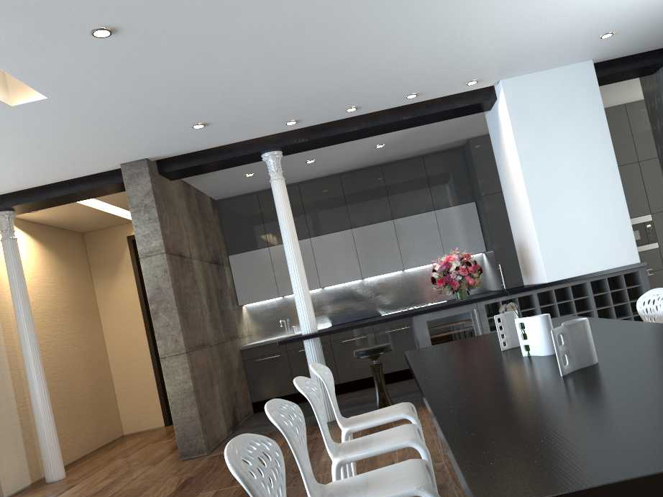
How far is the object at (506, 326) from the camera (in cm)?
335.4
